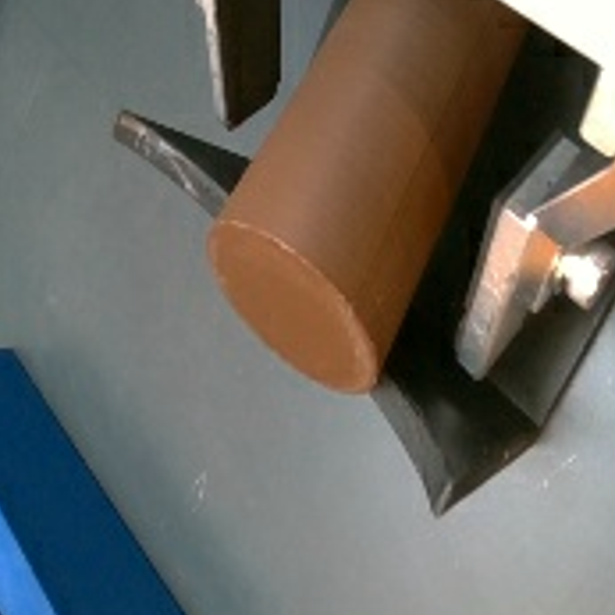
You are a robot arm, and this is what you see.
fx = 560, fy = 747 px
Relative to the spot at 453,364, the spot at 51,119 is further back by 159 millimetres.
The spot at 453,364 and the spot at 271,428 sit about 88 millimetres from each other.
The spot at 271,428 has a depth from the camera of 221 millimetres.
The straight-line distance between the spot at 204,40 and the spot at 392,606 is 190 millimetres.
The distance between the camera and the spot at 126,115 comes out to 159 millimetres.
